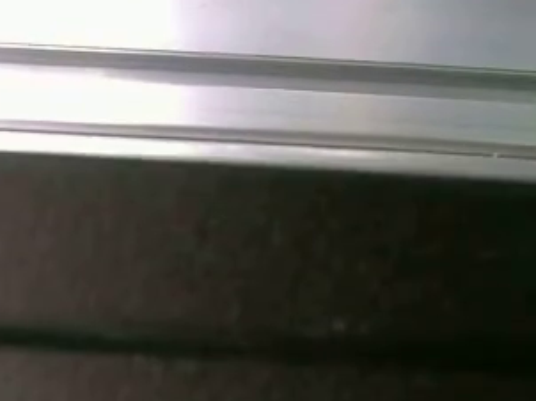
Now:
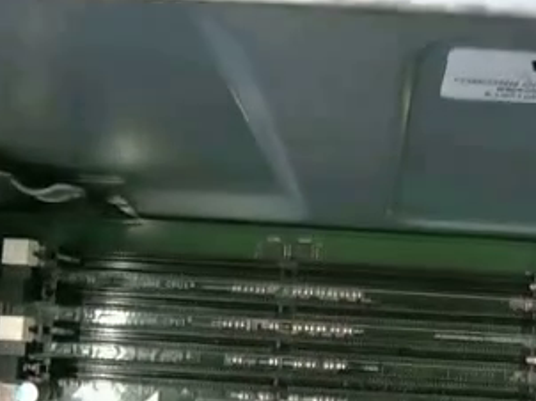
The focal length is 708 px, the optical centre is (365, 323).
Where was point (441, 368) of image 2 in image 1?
out of view
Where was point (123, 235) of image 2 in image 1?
hidden
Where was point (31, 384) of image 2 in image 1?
out of view
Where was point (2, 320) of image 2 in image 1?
out of view
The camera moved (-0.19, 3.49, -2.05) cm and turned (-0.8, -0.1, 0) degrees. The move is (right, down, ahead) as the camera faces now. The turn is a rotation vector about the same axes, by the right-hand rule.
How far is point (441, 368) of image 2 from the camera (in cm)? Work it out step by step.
In image 1: out of view, so can't triangulate
Estimated depth ~ 19.7 cm
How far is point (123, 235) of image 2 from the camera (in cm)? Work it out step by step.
In image 1: hidden, so can't triangulate
Estimated depth ~ 19.9 cm
